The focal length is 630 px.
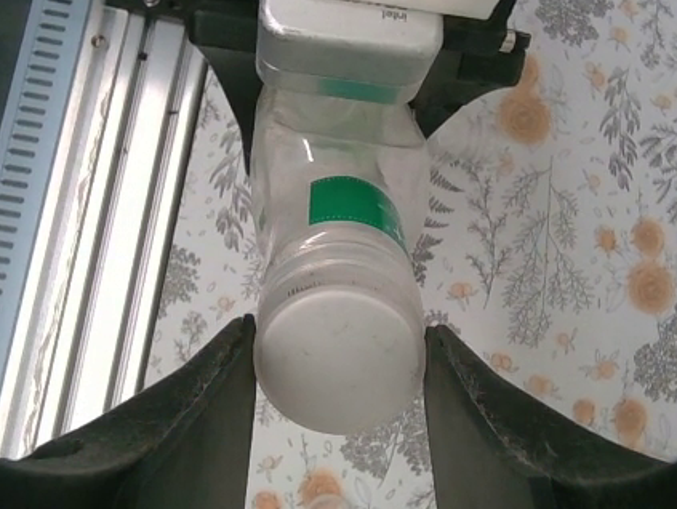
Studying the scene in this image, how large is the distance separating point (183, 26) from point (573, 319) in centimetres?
38.1

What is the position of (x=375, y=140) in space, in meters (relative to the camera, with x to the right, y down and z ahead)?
(0.012, -0.036, 0.200)

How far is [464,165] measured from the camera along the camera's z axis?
0.50m

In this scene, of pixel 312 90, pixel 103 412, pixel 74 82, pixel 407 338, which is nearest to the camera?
pixel 407 338

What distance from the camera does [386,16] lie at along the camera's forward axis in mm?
140

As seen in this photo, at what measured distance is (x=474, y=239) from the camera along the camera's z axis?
493 mm

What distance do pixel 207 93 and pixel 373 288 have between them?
382 millimetres

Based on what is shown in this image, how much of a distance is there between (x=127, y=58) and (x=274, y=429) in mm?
296

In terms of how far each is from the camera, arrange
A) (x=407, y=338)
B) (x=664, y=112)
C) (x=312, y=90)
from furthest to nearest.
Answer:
1. (x=664, y=112)
2. (x=312, y=90)
3. (x=407, y=338)

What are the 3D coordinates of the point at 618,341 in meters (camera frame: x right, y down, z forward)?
(0.224, 0.070, 0.498)

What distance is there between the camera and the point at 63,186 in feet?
1.49

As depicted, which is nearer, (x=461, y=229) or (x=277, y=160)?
(x=277, y=160)

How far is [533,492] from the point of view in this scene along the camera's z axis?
6.2 centimetres

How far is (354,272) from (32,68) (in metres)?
0.42

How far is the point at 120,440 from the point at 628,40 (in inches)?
22.65

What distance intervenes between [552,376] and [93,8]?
17.72 inches

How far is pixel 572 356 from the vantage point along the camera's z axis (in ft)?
1.61

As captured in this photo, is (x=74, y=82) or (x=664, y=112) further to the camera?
(x=664, y=112)

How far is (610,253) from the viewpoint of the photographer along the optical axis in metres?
0.51

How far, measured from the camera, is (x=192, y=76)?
0.48 m

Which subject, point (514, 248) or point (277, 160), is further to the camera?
point (514, 248)

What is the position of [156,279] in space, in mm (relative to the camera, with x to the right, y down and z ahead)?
(-131, 18, 455)

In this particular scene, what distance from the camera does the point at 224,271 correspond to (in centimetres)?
46.2
